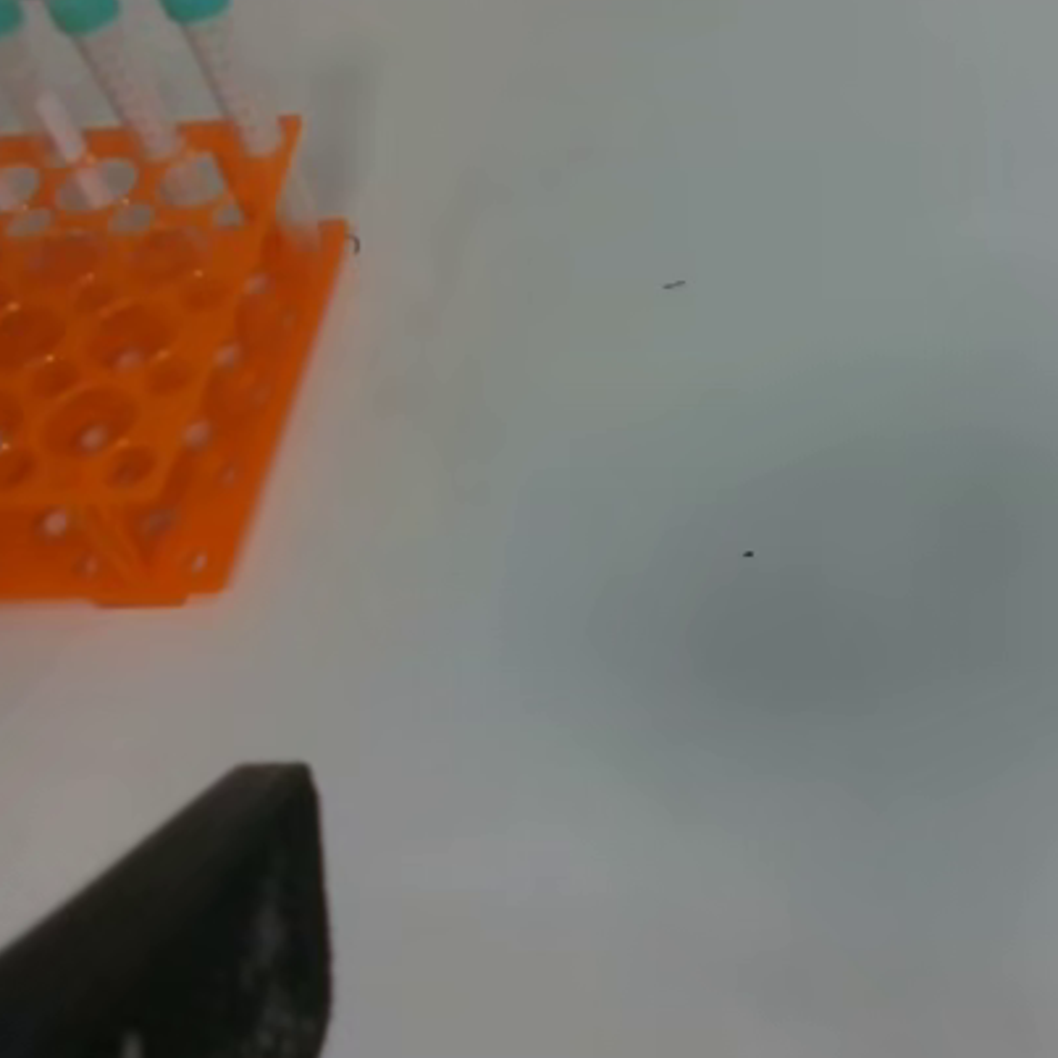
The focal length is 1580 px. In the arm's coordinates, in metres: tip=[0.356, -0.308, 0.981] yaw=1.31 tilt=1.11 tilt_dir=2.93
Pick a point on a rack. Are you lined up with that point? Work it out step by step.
Rack: at (56, 413)
Where the gripper would land, going straight down: below the image
Offset right in the image ~ -0.223 m
Offset up in the image ~ 0.263 m
Image right, in the arm's axes = (cos(yaw), sin(yaw)) = (cos(1.31), sin(1.31)) = (0.258, 0.966)
Image up, in the arm's axes = (-sin(yaw), cos(yaw)) = (-0.966, 0.258)
Move = offset right * image right + offset up * image up = -0.223 * (0.258, 0.966) + 0.263 * (-0.966, 0.258) = (-0.312, -0.148) m
Goal = tip + move = (0.356, -0.308) + (-0.312, -0.148) = (0.044, -0.456) m
Distance to move = sqrt((-0.312)**2 + (-0.148)**2) = 0.345 m
Lined up (within 0.02 m)? 0.345 >= 0.02, so no
